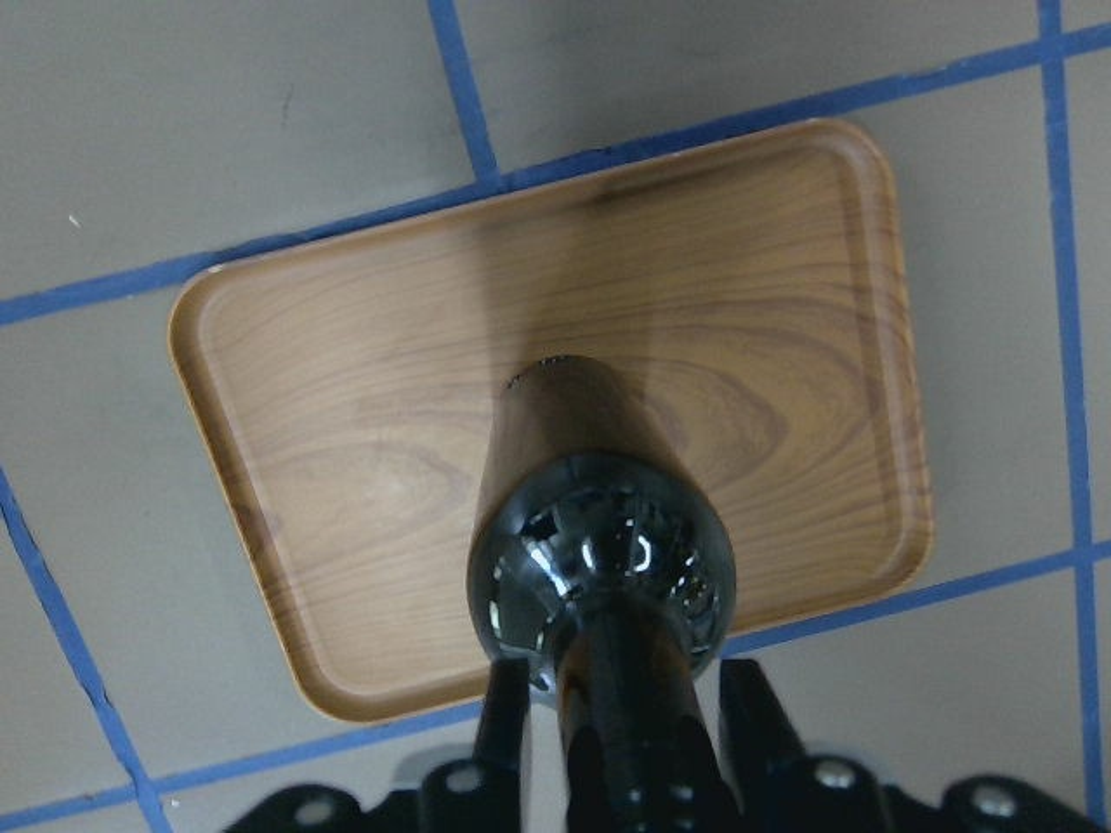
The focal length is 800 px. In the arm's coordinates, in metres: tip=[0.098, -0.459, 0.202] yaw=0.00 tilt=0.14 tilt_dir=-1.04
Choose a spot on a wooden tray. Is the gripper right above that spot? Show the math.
Wooden tray: at (731, 269)
Where the gripper would land: (557, 439)
Offset right in the image ~ 0.077 m
Offset up in the image ~ 0.075 m
Image right, in the arm's axes = (cos(yaw), sin(yaw)) = (cos(0.00), sin(0.00)) = (1.000, 0.000)
Image up, in the arm's axes = (-sin(yaw), cos(yaw)) = (0.000, 1.000)
Move = offset right * image right + offset up * image up = 0.077 * (1.000, 0.000) + 0.075 * (0.000, 1.000) = (0.077, 0.075) m
Target = tip + move = (0.098, -0.459) + (0.077, 0.075) = (0.175, -0.384) m
Distance to move = sqrt(0.077**2 + 0.075**2) = 0.107 m
Lined up (within 0.02 m)? 0.107 >= 0.02, so no
